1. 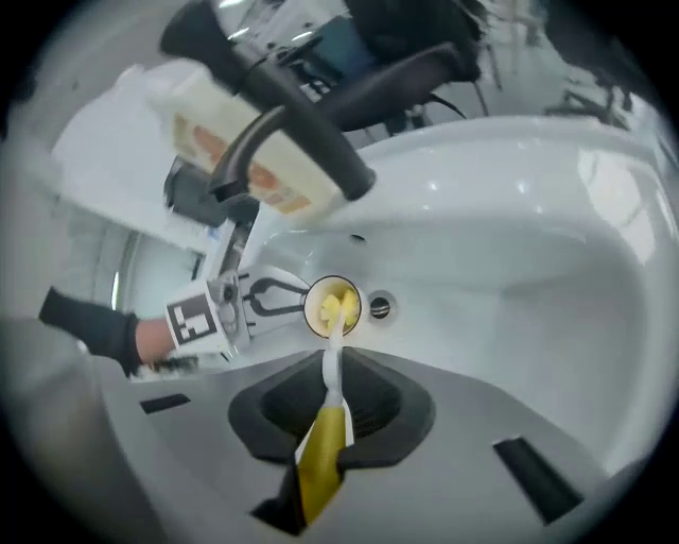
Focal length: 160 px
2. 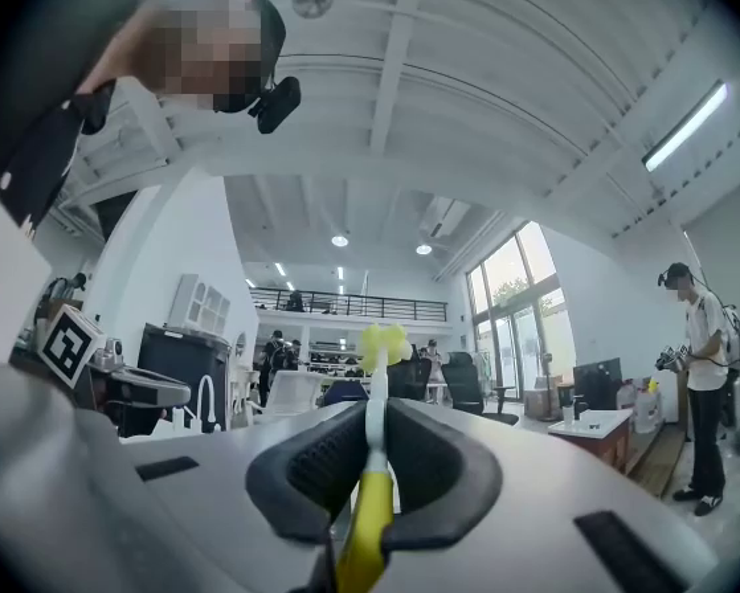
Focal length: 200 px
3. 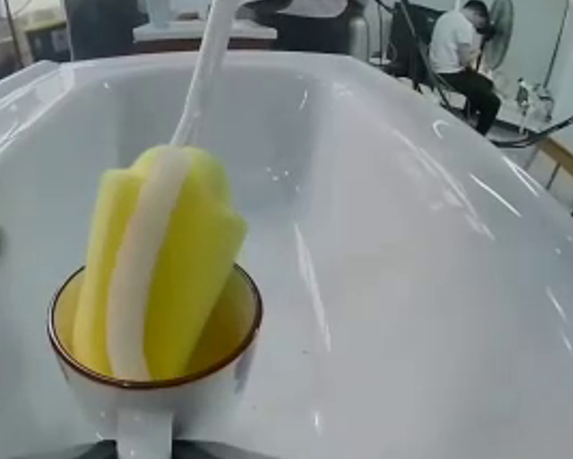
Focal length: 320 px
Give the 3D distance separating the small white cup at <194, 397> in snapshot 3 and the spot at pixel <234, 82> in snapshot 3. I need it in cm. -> The actual distance between the small white cup at <194, 397> in snapshot 3 and the spot at pixel <234, 82> in snapshot 3 is close to 32.2 centimeters.
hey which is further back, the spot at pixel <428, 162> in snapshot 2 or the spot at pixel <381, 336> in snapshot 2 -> From the camera's viewpoint, the farther of the spot at pixel <428, 162> in snapshot 2 and the spot at pixel <381, 336> in snapshot 2 is the spot at pixel <428, 162> in snapshot 2.
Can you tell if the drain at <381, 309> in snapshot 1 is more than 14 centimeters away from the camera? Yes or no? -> yes
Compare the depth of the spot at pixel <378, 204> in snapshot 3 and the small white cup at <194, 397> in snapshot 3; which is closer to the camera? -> In the comparison between the spot at pixel <378, 204> in snapshot 3 and the small white cup at <194, 397> in snapshot 3, the closer to the camera is the small white cup at <194, 397> in snapshot 3.
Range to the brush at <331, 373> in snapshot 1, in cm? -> The estimated depth of the brush at <331, 373> in snapshot 1 from the camera is 9.1 centimeters.
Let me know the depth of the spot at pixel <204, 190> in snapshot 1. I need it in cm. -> In camera coordinates, the spot at pixel <204, 190> in snapshot 1 has a depth of 84.8 centimeters.
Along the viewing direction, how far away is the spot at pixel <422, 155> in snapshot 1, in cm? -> Measured from the camera, the spot at pixel <422, 155> in snapshot 1 is 12.9 centimeters away.
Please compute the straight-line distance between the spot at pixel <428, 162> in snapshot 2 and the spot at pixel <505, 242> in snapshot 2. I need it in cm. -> The direct distance between the spot at pixel <428, 162> in snapshot 2 and the spot at pixel <505, 242> in snapshot 2 works out to 484.9 centimeters.
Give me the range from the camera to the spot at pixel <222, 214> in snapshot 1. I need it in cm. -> The distance between the lens and the spot at pixel <222, 214> in snapshot 1 is 100.3 centimeters.
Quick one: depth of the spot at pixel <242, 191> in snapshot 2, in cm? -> The distance from the camera to the spot at pixel <242, 191> in snapshot 2 comes out to 467.7 centimeters.
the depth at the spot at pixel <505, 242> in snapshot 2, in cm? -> The image puts the spot at pixel <505, 242> in snapshot 2 at a depth of 487.1 centimeters.
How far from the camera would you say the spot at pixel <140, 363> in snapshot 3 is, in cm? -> The range from the camera to the spot at pixel <140, 363> in snapshot 3 is 9.0 centimeters.
